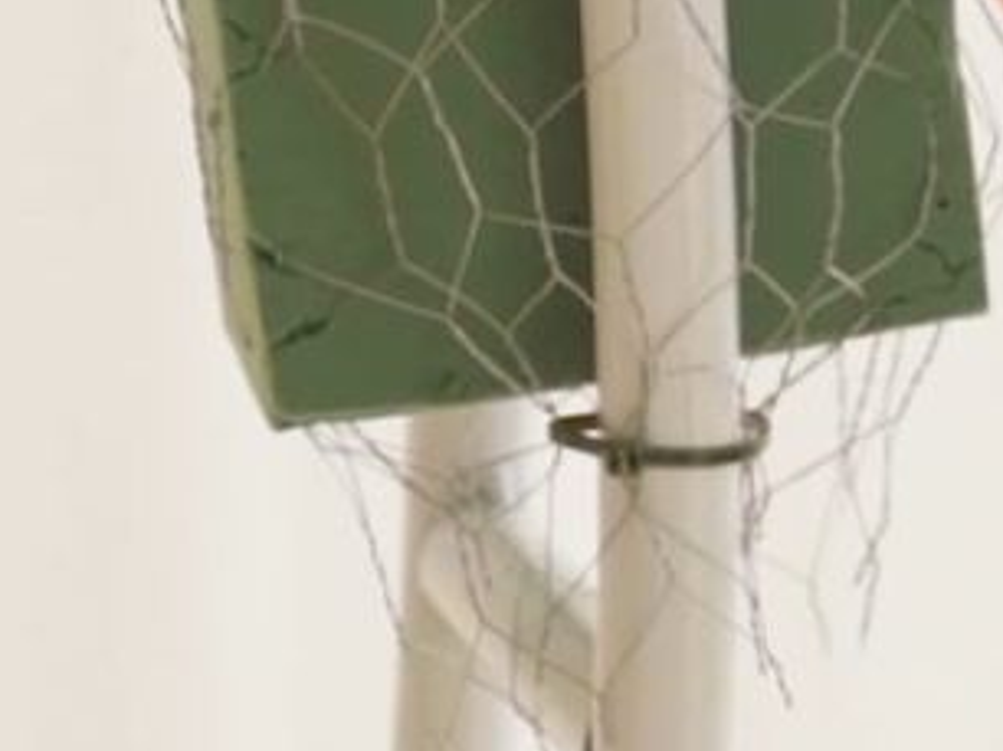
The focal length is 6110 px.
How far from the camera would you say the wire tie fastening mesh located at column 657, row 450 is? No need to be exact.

The wire tie fastening mesh located at column 657, row 450 has a depth from the camera of 80 cm.

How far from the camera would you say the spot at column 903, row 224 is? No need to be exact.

The spot at column 903, row 224 has a depth from the camera of 83 cm.

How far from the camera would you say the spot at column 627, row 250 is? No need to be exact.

The spot at column 627, row 250 has a depth from the camera of 80 cm.

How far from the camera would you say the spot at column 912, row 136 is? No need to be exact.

The spot at column 912, row 136 has a depth from the camera of 83 cm.

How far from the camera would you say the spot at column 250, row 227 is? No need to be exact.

The spot at column 250, row 227 has a depth from the camera of 82 cm.

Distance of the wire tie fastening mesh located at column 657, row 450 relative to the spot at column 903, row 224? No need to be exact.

As the crow flies, the spot at column 903, row 224 to the wire tie fastening mesh located at column 657, row 450 is 5 cm.

